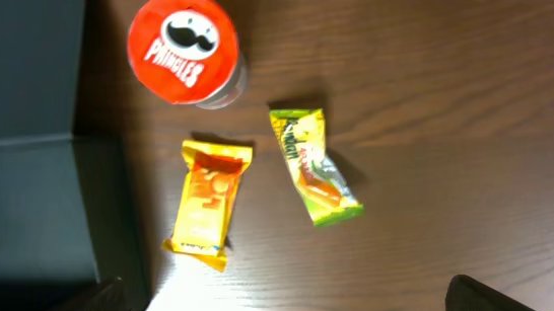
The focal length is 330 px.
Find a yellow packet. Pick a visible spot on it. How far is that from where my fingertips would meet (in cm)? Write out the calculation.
Where the fingertips would meet: pixel (281, 301), depth: about 9.5 cm
Yellow packet: pixel (218, 162), depth: about 31.2 cm
Ahead = object depth - fingertip depth = 31.2 - 9.5 = 21.7 cm
Right of the fingertips: about -6.0 cm
Down from the fingertips: about -5.2 cm
Total distance = sqrt(ahead^2 + right^2 + down^2) = sqrt(21.7^2 + (-6.0)^2 + (-5.2)^2) = 23.1 cm
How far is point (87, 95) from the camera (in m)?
0.315
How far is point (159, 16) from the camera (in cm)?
21.2
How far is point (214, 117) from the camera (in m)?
0.322
